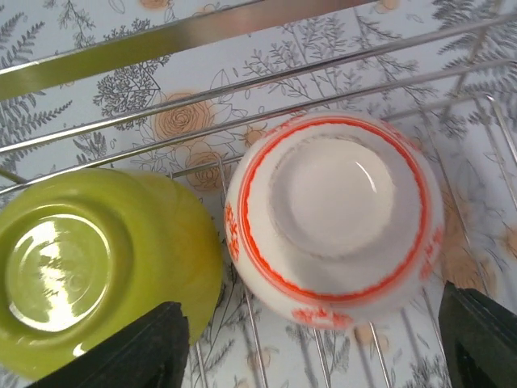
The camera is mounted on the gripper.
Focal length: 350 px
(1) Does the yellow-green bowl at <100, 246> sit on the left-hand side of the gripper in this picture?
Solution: Yes
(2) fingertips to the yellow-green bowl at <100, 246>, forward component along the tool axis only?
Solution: 4.4 centimeters
